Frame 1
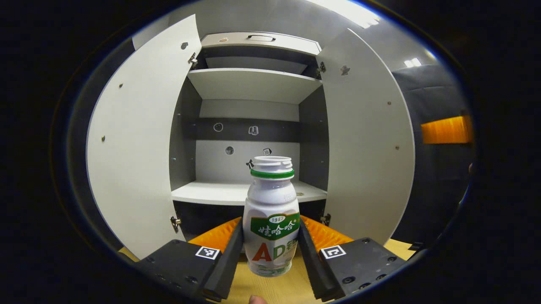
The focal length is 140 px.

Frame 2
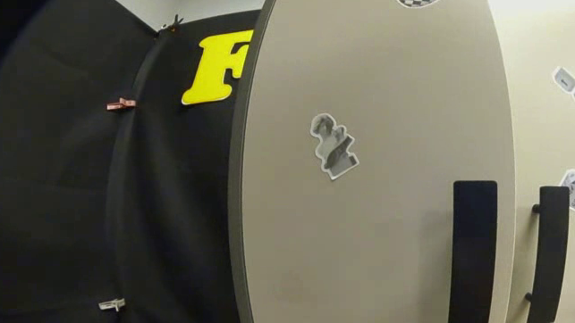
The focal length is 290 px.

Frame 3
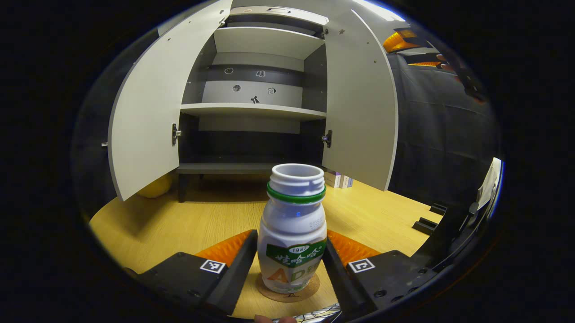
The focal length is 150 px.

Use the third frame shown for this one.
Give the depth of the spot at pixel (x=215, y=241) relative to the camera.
About 234 millimetres.
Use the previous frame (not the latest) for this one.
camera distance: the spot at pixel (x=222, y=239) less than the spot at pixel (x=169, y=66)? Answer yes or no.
Yes.
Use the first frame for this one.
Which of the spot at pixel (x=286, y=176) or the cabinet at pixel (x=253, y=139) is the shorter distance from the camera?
The spot at pixel (x=286, y=176).
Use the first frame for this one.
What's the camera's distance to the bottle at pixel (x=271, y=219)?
About 105 millimetres.
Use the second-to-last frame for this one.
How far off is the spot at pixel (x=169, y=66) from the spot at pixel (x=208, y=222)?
About 666 millimetres.
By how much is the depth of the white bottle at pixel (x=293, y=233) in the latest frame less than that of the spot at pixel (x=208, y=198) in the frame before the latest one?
752 millimetres.
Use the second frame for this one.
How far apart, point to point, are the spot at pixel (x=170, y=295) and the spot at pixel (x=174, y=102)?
About 701 millimetres.
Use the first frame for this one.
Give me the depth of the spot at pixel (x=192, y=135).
About 485 millimetres.
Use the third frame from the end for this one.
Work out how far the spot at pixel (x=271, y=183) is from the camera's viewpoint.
About 115 millimetres.
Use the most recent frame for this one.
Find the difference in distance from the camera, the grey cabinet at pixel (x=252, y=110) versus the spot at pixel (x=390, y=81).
About 191 millimetres.
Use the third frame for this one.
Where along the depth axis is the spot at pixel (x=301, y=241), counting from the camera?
About 81 millimetres.
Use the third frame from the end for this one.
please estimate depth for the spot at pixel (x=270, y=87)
About 480 millimetres.
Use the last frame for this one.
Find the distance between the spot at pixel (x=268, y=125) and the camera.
About 608 millimetres.
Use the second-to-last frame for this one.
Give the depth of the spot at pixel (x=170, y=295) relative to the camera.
About 787 millimetres.
